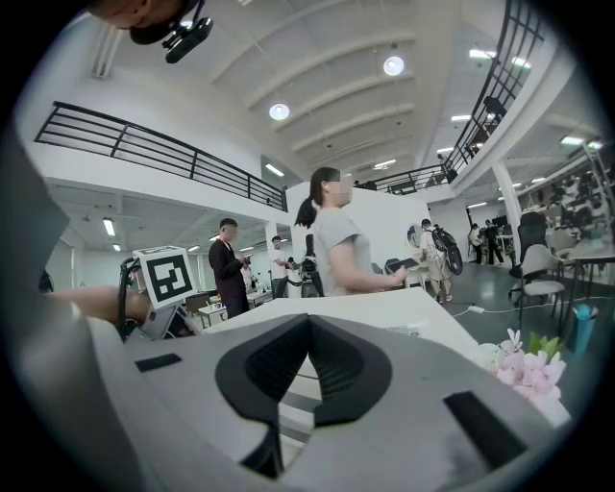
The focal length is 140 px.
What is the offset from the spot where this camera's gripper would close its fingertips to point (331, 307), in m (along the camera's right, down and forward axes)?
(0.062, 0.102, 0.207)

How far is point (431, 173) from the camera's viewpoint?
14.149 feet

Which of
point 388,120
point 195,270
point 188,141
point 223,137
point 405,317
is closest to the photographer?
point 405,317

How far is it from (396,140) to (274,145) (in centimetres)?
589.7

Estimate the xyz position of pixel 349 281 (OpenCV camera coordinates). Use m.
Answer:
(0.159, 0.154, 0.523)

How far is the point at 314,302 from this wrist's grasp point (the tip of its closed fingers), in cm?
28.7

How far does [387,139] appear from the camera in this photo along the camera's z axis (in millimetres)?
5645

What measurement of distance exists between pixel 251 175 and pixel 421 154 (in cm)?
777.9

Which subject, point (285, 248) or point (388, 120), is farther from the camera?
point (285, 248)

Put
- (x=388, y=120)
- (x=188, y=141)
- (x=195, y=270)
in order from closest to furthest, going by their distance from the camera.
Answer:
(x=188, y=141)
(x=388, y=120)
(x=195, y=270)

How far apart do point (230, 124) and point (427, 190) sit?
684.1 centimetres

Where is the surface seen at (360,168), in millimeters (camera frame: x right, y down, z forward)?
(3088, -4156, 7547)

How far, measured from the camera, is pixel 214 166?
9.310 ft

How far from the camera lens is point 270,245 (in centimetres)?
407.1

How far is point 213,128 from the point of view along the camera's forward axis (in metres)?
2.920

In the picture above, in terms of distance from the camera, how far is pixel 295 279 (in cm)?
337.8

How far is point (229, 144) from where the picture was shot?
3.408 metres

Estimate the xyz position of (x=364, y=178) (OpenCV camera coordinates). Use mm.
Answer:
(3641, -3959, 8393)

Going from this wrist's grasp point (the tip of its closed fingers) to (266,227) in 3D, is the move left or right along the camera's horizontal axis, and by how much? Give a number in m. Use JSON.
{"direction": "left", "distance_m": 1.201}

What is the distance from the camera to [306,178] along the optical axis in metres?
7.036

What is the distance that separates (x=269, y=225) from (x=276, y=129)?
13.650ft

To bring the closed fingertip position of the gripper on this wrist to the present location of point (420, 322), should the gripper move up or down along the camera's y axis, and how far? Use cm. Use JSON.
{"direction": "down", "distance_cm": 6.2}

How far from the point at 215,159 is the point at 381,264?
195.66 inches

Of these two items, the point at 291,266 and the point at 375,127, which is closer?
the point at 291,266

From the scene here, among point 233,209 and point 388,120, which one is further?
point 388,120

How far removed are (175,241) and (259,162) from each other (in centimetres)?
481.2

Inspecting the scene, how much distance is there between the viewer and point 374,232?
3.638 m
